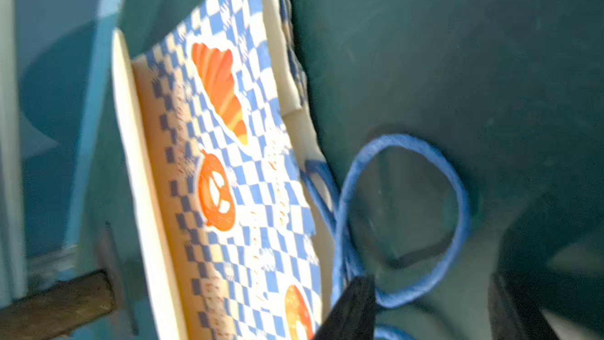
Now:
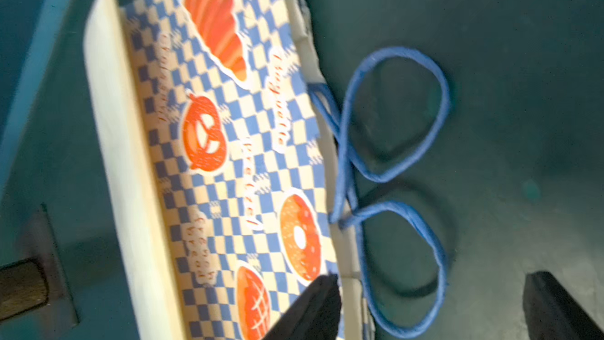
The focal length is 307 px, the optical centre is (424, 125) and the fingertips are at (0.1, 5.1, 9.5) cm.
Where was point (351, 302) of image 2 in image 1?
out of view
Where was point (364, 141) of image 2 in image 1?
[369, 238]
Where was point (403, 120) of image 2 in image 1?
[413, 224]
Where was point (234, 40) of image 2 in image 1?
[234, 101]
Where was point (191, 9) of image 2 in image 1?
[197, 63]
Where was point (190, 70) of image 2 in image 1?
[200, 125]
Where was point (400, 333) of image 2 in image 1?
out of view
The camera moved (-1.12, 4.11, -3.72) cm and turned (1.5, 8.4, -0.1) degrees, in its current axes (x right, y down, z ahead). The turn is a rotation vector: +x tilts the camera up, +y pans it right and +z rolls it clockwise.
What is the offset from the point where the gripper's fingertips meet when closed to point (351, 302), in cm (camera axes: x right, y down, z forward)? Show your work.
Same point in image 1: out of view, so can't triangulate
Depth by eye ≈ 16.4 cm
Right of the camera ≈ -3.9 cm
Down from the camera ≈ 8.9 cm
Offset = (right, down, depth) - fingertips = (-3.9, 8.9, 16.4) - (0.1, 5.1, 9.5) = (-4.0, 3.8, 6.9) cm
Between the fingers? no
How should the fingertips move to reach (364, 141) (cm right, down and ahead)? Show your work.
Same point in image 1: (369, 238)
Lens distortion: small
Without the rotation = (369, 238) rotated by (-1.5, -8.4, 0.1) degrees = (320, 252)
Shift in y = 252 - 141 = 111 px
Pixels from centre = 252 - 125 = 127 px
Depth = (focal length · move down - pixels from centre · move ahead) / shift = (307 · 4.11 - 127 · (-3.72)) / 111 = (1261.77 - (-472.44)) / 111 = 1734.21 / 111 = 15.6 cm
Right of the camera = (x - centre x) · depth / focal length = (364 - 424) · 15.6 / 307 = -3.0 cm
Down from the camera = (y - centre y) · depth / focal length = (141 - 125) · 15.6 / 307 = 0.8 cm
Offset = (right, down, depth) - fingertips = (-3.0, 0.8, 15.6) - (0.1, 5.1, 9.5) = (-3.1, -4.3, 6.1) cm
Between the fingers? no
